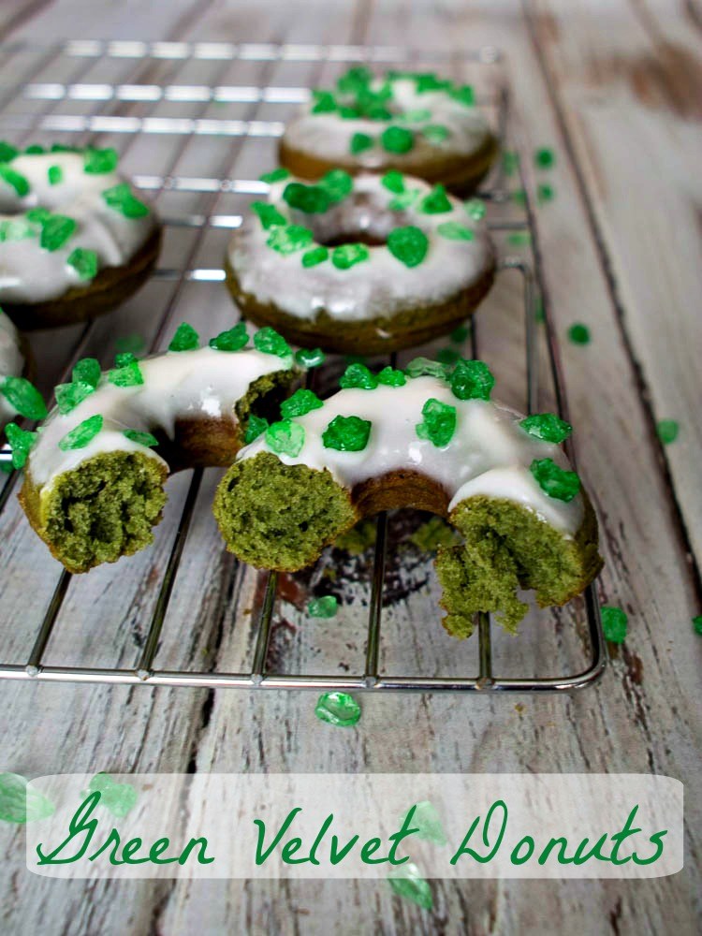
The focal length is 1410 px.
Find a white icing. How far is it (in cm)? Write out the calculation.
Pixel: (451, 466)
Opposite edges: (257, 438), (580, 494)
Span in pixels = sqrt((580 - 257)**2 + (494 - 438)**2) = 328 px
Actual span ~ 6.8 cm
Depth = focal length * actual span / span in pixels = 1410 * 6.8 / 328 = 29.2 cm
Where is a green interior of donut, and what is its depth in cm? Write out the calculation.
Pixel: (279, 512)
Opposite edges: (213, 504), (354, 519)
Span in pixels = sqrt((354 - 213)**2 + (519 - 504)**2) = 142 px
Actual span ~ 2.9 cm
Depth = focal length * actual span / span in pixels = 1410 * 2.9 / 142 = 28.8 cm
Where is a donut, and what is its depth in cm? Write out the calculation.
Pixel: (421, 471)
Opposite edges: (239, 454), (592, 516)
Span in pixels = sqrt((592 - 239)**2 + (516 - 454)**2) = 358 px
Actual span ~ 7.4 cm
Depth = focal length * actual span / span in pixels = 1410 * 7.4 / 358 = 29.1 cm
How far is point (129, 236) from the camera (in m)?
0.369
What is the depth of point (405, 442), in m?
0.292
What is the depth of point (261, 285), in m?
0.354
